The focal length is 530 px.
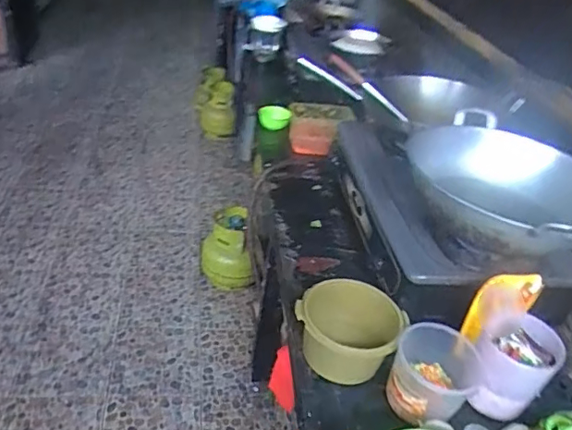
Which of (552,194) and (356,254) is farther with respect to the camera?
(356,254)

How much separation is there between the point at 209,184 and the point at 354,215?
1.529m

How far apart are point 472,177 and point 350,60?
958 mm

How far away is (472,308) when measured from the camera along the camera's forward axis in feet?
3.428

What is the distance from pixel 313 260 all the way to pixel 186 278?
966mm

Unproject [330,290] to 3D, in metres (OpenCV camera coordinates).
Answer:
(0.086, 0.148, 1.035)

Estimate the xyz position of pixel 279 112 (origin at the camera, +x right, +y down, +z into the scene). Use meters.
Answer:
(-0.024, -0.366, 1.894)

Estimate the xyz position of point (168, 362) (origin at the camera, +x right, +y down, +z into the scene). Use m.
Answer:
(-0.405, 0.506, 1.789)

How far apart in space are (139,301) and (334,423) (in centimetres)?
123.5

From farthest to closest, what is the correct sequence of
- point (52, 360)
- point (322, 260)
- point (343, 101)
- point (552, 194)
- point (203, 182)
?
point (203, 182), point (343, 101), point (52, 360), point (322, 260), point (552, 194)

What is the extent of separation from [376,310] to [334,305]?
0.082 metres

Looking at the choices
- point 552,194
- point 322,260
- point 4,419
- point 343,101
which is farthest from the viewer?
point 343,101

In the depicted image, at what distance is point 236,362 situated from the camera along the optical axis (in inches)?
71.42

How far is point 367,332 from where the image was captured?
108.1cm

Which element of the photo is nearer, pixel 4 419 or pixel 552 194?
pixel 552 194

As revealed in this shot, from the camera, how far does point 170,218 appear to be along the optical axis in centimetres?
242.5

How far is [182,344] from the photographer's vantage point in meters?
1.859

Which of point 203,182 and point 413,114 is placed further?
point 203,182

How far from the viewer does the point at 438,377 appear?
3.348 feet

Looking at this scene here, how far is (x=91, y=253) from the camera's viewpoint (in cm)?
218.7

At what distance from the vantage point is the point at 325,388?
3.305ft

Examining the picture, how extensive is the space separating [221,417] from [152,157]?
1.610m

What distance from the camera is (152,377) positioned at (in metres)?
1.713
